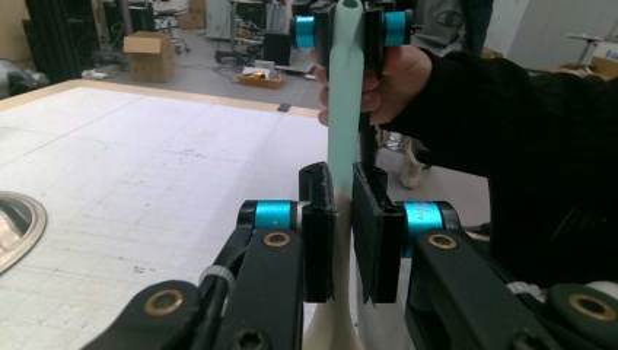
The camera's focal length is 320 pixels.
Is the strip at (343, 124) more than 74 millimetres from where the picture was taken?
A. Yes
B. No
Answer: A.
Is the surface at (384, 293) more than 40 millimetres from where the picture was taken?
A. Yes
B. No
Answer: A.
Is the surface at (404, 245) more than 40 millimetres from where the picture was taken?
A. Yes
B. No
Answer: A.
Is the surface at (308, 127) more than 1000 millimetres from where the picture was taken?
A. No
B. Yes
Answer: A.
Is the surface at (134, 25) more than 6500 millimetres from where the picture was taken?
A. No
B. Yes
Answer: A.
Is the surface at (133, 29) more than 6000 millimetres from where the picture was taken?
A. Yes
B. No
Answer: B.
